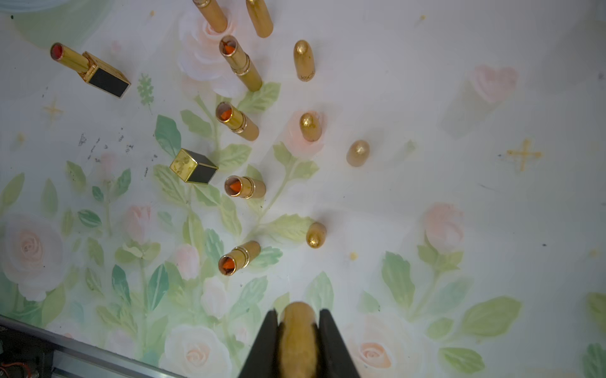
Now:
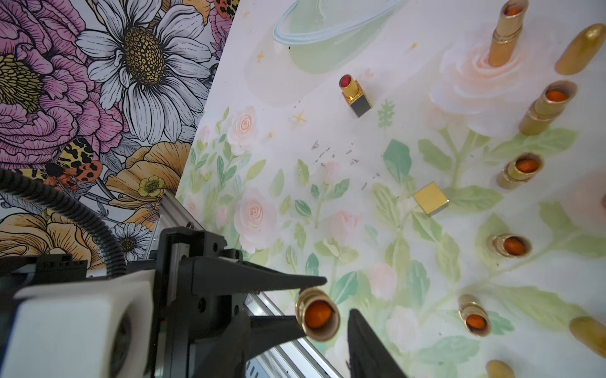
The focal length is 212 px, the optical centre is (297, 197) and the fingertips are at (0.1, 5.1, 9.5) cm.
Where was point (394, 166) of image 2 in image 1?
[167, 143]
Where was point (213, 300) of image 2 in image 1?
out of view
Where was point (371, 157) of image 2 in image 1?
[144, 139]
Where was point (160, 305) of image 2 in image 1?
out of view
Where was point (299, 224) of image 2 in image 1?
[91, 239]
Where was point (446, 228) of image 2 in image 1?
[221, 189]
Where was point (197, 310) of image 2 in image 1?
out of view
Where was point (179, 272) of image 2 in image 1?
out of view
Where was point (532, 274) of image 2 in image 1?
[282, 205]
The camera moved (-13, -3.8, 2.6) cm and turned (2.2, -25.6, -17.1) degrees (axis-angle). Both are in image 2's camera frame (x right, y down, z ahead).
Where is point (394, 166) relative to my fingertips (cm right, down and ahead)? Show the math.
In image 1: (167, 143)
Lens distortion: small
Without the rotation = (167, 143) rotated by (-2.2, 25.6, 17.1) degrees = (291, 140)
Disparity in x = 291 - 394 = -103 px
Pixels from centre = 291 - 297 = -6 px
Depth = (focal length * move right - pixels from centre * move ahead) / disparity = (212 * (-13) - (-6) * 2.6) / (-103) = (-2756 - (-15.6)) / (-103) = -2740.4 / (-103) = 26.6 cm
Right of the camera ≈ 12.2 cm
Down from the camera ≈ -3.6 cm
From the fingertips = (right, down, depth) - fingertips = (12.2, -3.6, 26.6) - (0.1, 5.1, 9.5) = (12.1, -8.7, 17.1) cm
Would the fingertips close on that exact spot? no
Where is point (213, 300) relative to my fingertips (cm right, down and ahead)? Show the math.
In image 1: out of view, so can't triangulate
Depth by eye ≈ 13.8 cm
Right of the camera ≈ -5.5 cm
Down from the camera ≈ 6.2 cm
From the fingertips = (right, down, depth) - fingertips = (-5.5, 6.2, 13.8) - (0.1, 5.1, 9.5) = (-5.6, 1.1, 4.3) cm
Would the fingertips close on that exact spot? no
